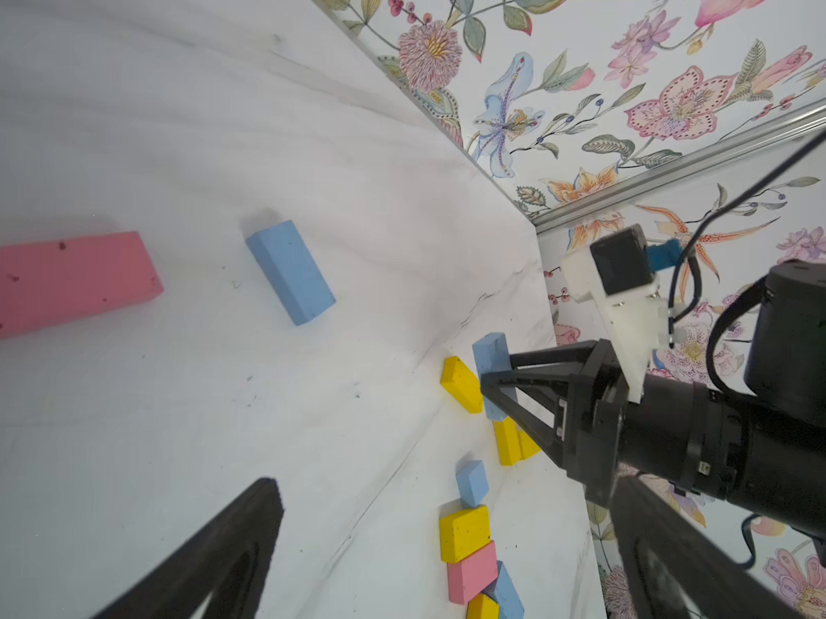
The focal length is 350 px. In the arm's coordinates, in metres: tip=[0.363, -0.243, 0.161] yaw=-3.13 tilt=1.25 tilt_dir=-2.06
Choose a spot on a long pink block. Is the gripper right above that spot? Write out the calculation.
Long pink block: at (49, 284)
Spot straight below the gripper: (202, 504)
Gap right in the picture ≈ -0.083 m
Gap up in the picture ≈ 0.069 m
Picture right, in the arm's axes = (cos(yaw), sin(yaw)) = (cos(-3.13), sin(-3.13)) = (-1.000, -0.012)
Picture up, in the arm's axes = (-sin(yaw), cos(yaw)) = (0.012, -1.000)
Move = gap right · picture right + gap up · picture up = -0.083 · (-1.000, -0.012) + 0.069 · (0.012, -1.000) = (0.084, -0.068) m
New position = tip + move = (0.363, -0.243) + (0.084, -0.068) = (0.447, -0.311) m
Distance to move = √(0.084² + (-0.068)²) = 0.108 m
Lined up (within 0.02 m)? 0.108 ≥ 0.02, so no
